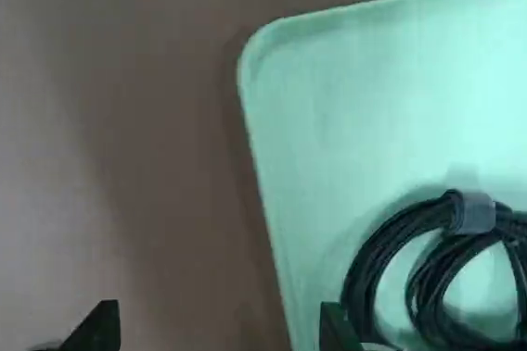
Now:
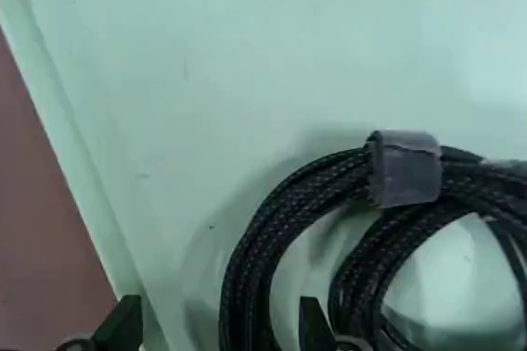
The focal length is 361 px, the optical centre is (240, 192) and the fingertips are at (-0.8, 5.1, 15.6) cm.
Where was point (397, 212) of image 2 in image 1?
[461, 238]
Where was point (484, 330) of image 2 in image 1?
[494, 312]
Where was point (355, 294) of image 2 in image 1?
[427, 289]
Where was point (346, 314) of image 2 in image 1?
[420, 304]
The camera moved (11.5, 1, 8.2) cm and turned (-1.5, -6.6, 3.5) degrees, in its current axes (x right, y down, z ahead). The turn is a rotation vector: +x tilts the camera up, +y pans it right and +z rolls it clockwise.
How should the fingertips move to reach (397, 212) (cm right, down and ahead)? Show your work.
In image 1: (461, 238)
Lens distortion: small
Without the rotation = (461, 238) rotated by (1.5, 6.6, -3.5) degrees = (524, 216)
Disparity in x = 524 - 397 = 127 px
Pixels from centre = 524 - 240 = 284 px
Depth = (focal length × move right - pixels from centre × move ahead) / disparity = (361 × 11.5 - 284 × 8.2) / 127 = (4151.5 - 2328.8) / 127 = 1822.7 / 127 = 14.4 cm
Right of the camera = (x - centre x) × depth / focal length = (397 - 240) × 14.4 / 361 = 6.3 cm
Down from the camera = (y - centre y) × depth / focal length = (212 - 192) × 14.4 / 361 = 0.8 cm
Offset = (right, down, depth) - fingertips = (6.3, 0.8, 14.4) - (-0.8, 5.1, 15.6) = (7.1, -4.3, -1.2) cm
Would the fingertips close on that exact spot? no
